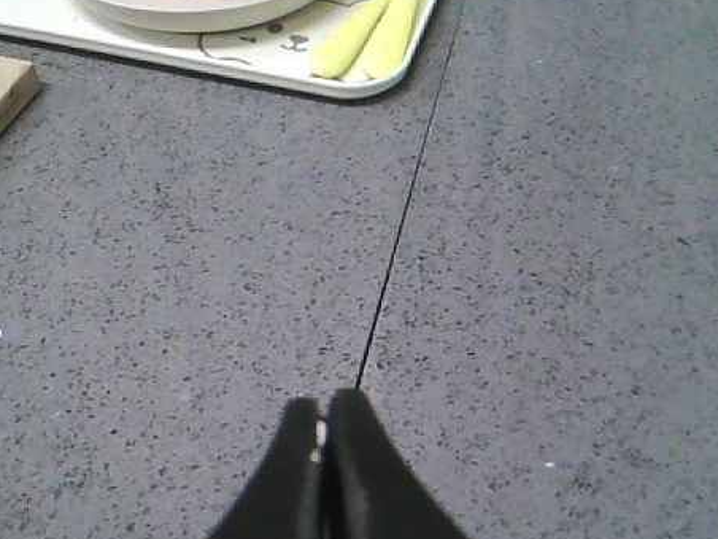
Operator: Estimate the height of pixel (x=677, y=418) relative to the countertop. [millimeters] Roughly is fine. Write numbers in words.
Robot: Zero millimetres.
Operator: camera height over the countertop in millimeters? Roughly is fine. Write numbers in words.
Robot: Two hundred fifty-eight millimetres.
